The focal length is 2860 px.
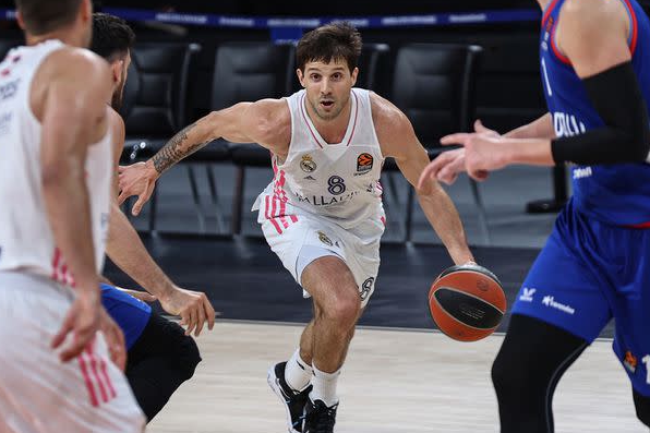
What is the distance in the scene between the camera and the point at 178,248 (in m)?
17.2

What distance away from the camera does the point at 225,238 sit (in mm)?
17861

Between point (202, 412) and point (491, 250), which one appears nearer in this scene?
point (202, 412)

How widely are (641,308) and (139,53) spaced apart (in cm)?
1176

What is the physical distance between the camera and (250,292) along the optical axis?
14751 millimetres

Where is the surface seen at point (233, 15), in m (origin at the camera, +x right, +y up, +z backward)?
(-0.81, 1.78, -25.35)

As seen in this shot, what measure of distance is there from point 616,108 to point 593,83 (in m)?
0.08

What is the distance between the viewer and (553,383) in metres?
6.59

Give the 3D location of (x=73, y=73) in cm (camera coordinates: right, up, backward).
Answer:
(-47, 27, -533)

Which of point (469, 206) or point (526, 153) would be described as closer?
point (526, 153)

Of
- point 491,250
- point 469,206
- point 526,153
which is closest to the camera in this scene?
point 526,153

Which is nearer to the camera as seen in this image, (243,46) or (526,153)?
(526,153)

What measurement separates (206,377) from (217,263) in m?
5.06

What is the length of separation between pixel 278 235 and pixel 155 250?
7337 mm

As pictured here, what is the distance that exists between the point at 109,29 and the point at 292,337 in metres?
4.93

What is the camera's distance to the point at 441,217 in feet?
30.8

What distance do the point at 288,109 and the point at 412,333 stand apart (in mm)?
3030

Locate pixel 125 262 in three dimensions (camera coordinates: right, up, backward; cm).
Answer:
(-52, -12, -746)

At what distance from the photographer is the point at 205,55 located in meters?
24.3

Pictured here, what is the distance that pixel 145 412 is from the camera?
791 centimetres

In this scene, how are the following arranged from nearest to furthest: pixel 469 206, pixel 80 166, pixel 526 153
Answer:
pixel 80 166
pixel 526 153
pixel 469 206

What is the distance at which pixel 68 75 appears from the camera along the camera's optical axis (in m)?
5.32

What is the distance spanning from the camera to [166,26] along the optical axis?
23.8m
